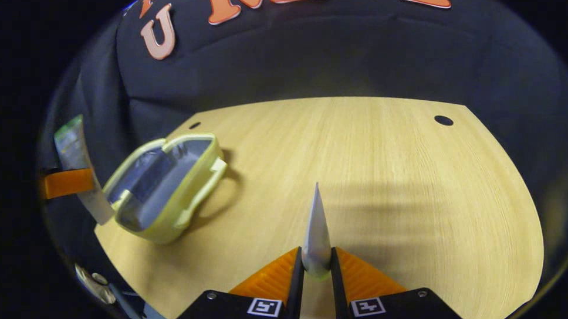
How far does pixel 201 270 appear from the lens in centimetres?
23.3

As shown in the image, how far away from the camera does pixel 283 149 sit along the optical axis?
0.422 meters

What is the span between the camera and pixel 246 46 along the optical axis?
18.43 inches

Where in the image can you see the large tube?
(74, 157)

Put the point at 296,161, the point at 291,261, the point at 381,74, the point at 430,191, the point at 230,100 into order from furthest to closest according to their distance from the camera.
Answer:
the point at 230,100
the point at 381,74
the point at 296,161
the point at 430,191
the point at 291,261

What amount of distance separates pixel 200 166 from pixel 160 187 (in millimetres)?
200

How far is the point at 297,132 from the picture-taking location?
0.457 metres

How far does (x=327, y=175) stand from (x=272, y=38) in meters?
0.450

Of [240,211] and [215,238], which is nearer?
[215,238]

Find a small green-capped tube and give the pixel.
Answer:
[315, 233]

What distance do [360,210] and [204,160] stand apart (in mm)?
288

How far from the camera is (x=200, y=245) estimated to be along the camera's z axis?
0.894 ft

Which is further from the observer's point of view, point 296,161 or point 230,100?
point 230,100

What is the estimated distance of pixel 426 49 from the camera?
0.307 meters

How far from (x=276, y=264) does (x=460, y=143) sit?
1.546ft

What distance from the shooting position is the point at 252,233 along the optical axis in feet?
0.896

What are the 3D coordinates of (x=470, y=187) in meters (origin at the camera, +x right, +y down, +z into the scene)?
(0.330, 0.051, 0.209)

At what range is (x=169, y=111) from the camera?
0.795m

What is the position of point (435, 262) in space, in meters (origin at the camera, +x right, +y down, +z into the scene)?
(0.193, 0.152, 0.151)
